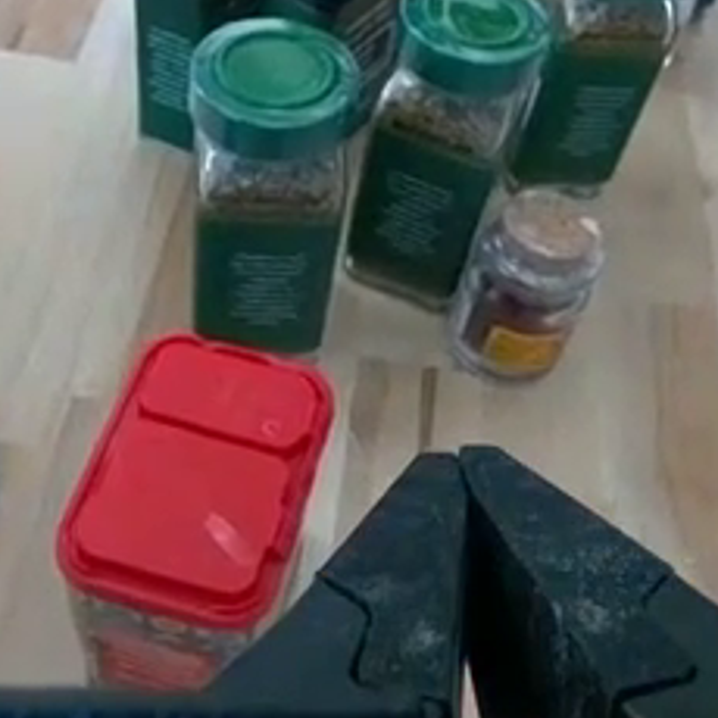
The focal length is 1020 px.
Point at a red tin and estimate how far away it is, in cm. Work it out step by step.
Position in the image: (198, 497)
Edges: (75, 490), (296, 548)
Size in the image = √((296 − 75)² + (548 − 490)²) = 228 px
Real size ≈ 4.8 cm
Depth = focal length × real size / size in the image = 1020 × 4.8 / 228 = 21.5 cm
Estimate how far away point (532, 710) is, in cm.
7.5
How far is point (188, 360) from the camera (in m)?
0.237
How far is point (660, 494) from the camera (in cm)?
32.8
